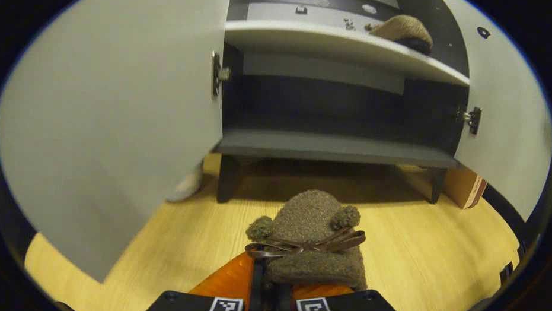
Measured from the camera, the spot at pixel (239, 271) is 9.5 cm away.
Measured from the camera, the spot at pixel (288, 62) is 46.4 cm away.
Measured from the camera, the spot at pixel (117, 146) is 8.1 cm away.
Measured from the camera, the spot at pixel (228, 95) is 36.0 cm away.
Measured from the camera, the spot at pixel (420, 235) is 24.8 cm away.
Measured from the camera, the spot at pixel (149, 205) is 11.5 cm away.
